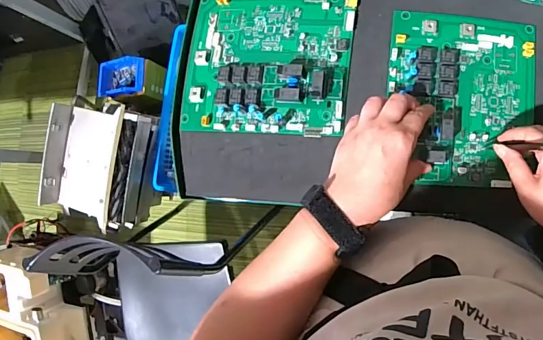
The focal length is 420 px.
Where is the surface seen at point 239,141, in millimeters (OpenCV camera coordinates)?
(-39, -33, 501)

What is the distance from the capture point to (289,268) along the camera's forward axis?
35.2cm

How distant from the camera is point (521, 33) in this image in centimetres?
41.7

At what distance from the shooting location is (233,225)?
1353 millimetres

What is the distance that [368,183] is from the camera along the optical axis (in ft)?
1.176

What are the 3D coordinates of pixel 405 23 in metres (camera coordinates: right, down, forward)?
(0.145, -0.172, 0.454)

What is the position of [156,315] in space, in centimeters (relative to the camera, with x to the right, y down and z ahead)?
(-31.2, 33.8, 99.2)

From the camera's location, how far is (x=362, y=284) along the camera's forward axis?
347 millimetres

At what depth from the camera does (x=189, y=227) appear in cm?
144.4

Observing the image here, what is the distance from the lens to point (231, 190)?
50.7 centimetres

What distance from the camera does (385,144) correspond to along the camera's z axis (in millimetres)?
364

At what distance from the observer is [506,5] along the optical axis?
427mm
